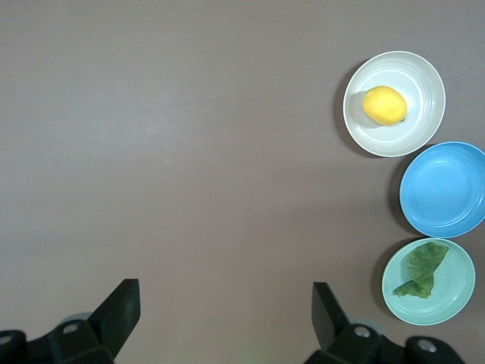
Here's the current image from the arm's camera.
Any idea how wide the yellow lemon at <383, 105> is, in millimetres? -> 80 mm, roughly.
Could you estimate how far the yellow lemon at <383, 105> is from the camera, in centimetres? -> Depth: 52.0 cm.
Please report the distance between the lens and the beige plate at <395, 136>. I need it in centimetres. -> The depth is 58.1 cm.
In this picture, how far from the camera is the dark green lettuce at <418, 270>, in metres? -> Looks like 0.623 m.
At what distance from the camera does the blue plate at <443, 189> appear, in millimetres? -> Roughly 601 mm.
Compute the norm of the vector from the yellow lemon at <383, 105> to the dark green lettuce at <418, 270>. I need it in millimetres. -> Just about 362 mm.
